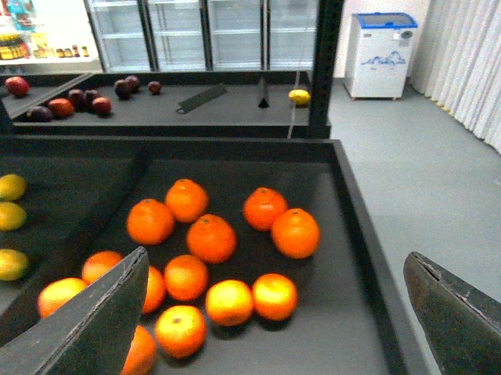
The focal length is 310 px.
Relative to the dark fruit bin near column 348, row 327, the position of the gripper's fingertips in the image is higher.
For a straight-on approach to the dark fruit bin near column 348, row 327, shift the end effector 14.0 cm right and 34.6 cm down.
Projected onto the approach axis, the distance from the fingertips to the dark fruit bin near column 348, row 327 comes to 22.9 cm.
